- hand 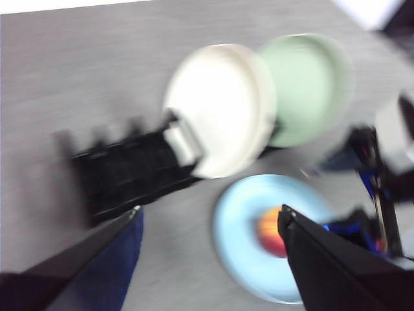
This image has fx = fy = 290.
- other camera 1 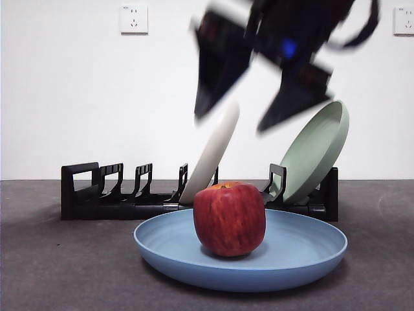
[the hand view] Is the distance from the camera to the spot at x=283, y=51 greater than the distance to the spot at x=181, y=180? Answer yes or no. Yes
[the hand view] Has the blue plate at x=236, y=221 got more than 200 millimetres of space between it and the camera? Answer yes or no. Yes
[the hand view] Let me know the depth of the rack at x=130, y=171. 457 millimetres
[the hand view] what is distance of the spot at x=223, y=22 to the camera 783 millimetres
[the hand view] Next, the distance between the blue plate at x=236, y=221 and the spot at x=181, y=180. 108 millimetres
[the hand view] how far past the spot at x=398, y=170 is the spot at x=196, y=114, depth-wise 176 millimetres
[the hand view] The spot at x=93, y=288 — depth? 88 millimetres
